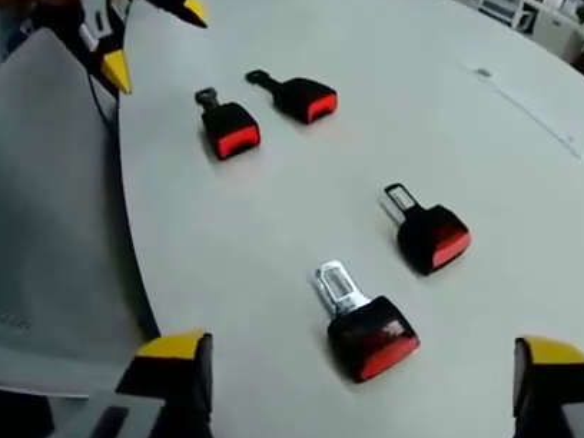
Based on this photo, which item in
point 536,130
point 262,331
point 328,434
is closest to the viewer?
point 328,434

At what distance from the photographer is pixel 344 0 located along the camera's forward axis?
2.250 feet

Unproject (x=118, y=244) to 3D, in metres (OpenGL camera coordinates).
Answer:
(-0.173, -0.025, -0.262)

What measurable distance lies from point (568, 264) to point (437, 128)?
227 mm

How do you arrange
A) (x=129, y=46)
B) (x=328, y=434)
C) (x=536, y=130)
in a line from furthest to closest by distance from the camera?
1. (x=129, y=46)
2. (x=536, y=130)
3. (x=328, y=434)

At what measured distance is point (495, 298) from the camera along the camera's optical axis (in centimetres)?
20.3

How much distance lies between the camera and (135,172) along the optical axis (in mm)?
302

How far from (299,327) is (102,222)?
22.4 cm

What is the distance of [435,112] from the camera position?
0.350m

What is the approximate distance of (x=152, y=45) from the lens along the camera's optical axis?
532 mm

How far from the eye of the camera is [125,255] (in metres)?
0.254

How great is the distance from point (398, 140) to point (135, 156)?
0.305m

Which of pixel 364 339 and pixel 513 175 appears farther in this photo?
pixel 513 175

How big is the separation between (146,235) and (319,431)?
21.2cm

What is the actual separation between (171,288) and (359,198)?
0.596 feet

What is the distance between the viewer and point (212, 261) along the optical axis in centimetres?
23.9

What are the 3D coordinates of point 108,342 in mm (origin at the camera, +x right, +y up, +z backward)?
(-142, -91, -183)

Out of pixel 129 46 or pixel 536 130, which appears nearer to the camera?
pixel 536 130

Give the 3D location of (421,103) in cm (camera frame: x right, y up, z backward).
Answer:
(17.0, 15.7, -36.0)

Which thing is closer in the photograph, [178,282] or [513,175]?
[178,282]

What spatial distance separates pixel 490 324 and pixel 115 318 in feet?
0.985

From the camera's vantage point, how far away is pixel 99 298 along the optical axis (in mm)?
213

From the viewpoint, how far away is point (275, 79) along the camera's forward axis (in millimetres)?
399
